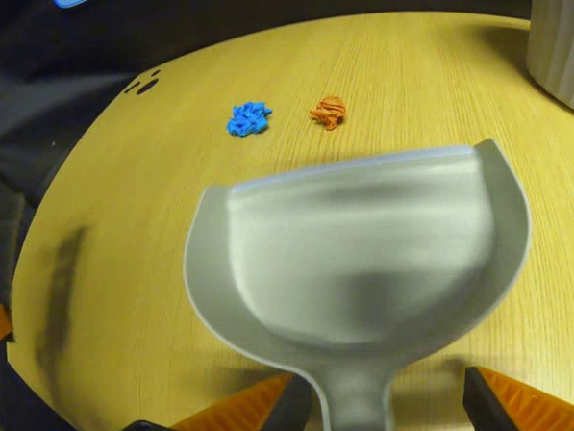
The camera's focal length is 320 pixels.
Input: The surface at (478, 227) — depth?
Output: Around 15.2 cm.
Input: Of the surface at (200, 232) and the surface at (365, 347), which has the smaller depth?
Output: It's the surface at (365, 347).
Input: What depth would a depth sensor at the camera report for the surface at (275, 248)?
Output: The camera is 19.6 cm from the surface at (275, 248).
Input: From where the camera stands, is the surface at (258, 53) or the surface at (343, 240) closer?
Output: Looks like the surface at (343, 240).
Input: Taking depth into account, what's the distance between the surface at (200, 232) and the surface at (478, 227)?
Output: ~17.1 cm
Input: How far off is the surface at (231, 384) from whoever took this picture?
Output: The camera is 15.9 cm from the surface at (231, 384).
